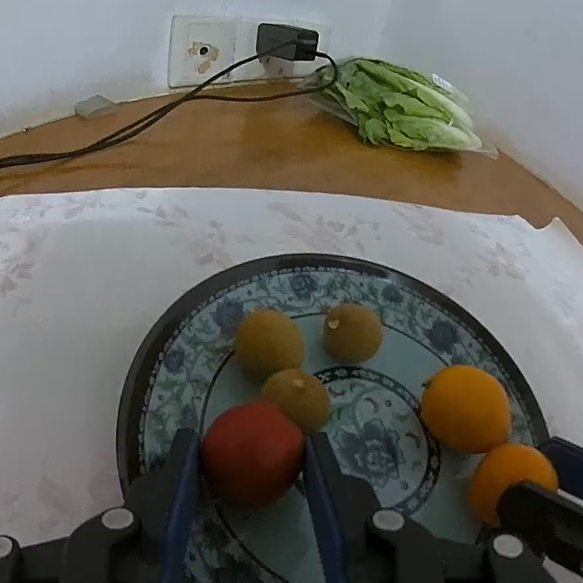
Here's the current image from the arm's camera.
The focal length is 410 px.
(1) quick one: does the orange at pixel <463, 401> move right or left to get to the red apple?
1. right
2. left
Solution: 2
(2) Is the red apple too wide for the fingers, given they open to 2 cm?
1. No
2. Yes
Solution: 2
